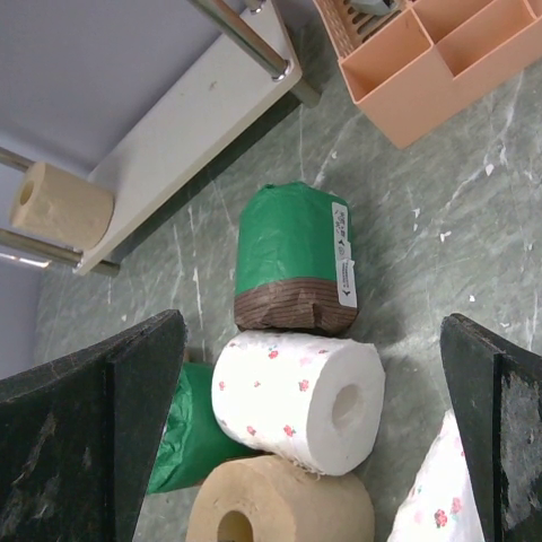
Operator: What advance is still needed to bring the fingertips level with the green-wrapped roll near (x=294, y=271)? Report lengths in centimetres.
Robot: 16.0 centimetres.
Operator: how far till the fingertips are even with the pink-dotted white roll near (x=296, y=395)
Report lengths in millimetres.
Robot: 55 millimetres.
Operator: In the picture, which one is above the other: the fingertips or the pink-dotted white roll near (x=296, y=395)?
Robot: The fingertips.
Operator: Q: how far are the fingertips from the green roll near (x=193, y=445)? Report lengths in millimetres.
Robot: 292 millimetres.
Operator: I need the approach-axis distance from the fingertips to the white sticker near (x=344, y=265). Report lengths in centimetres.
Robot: 17.8 centimetres.
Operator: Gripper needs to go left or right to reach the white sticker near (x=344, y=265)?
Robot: Right.
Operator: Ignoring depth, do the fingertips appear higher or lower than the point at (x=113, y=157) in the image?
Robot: Lower.
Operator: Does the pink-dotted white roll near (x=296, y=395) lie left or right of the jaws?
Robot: Left.
